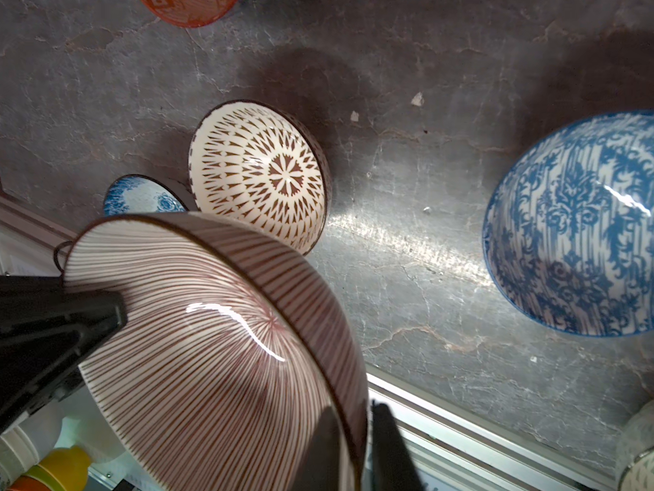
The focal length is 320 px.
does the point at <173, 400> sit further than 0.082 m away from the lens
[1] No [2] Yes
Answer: [2] Yes
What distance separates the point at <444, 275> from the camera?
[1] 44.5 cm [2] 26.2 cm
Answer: [2] 26.2 cm
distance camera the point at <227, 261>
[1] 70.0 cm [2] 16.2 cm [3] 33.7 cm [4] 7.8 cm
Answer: [4] 7.8 cm
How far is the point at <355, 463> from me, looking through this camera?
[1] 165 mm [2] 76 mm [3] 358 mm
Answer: [2] 76 mm
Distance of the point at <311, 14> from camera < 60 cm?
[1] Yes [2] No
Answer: [1] Yes
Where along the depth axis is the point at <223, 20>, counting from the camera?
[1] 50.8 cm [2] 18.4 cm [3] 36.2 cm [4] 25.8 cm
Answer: [4] 25.8 cm
